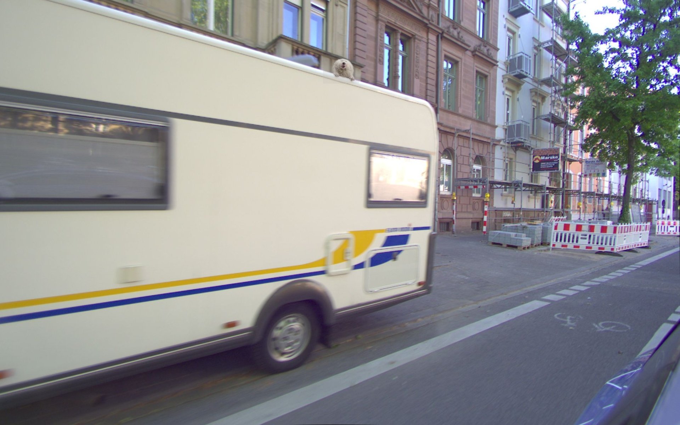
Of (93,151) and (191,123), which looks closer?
(93,151)

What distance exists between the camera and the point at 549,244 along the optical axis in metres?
13.4

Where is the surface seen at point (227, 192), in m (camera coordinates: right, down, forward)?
(-0.85, -0.12, 2.78)

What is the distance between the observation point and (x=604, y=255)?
1171 cm

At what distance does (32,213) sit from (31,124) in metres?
0.51

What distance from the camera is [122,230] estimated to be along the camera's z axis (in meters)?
2.36

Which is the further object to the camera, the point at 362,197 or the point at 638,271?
the point at 638,271

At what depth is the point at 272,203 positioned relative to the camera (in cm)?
305

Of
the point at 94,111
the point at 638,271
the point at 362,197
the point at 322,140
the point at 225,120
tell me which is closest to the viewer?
the point at 94,111

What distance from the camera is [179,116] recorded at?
8.32ft

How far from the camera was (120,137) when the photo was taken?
92.2 inches

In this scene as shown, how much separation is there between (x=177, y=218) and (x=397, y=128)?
2.49 meters

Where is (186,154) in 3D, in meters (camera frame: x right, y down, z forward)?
(-1.09, -0.38, 2.57)

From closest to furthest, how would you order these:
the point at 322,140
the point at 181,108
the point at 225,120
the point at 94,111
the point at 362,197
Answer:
the point at 94,111 → the point at 181,108 → the point at 225,120 → the point at 322,140 → the point at 362,197

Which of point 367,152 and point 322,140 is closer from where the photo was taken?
point 322,140

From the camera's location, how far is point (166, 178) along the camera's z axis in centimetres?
248

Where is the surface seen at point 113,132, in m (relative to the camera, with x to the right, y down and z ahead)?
(-1.47, -0.48, 2.33)

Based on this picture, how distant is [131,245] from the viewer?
7.83 ft

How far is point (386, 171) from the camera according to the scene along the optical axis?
3908 millimetres

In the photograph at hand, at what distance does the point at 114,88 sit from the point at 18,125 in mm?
551

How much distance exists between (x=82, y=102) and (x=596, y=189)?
110ft

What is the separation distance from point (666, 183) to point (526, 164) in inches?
1540

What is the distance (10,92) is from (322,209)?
230 cm
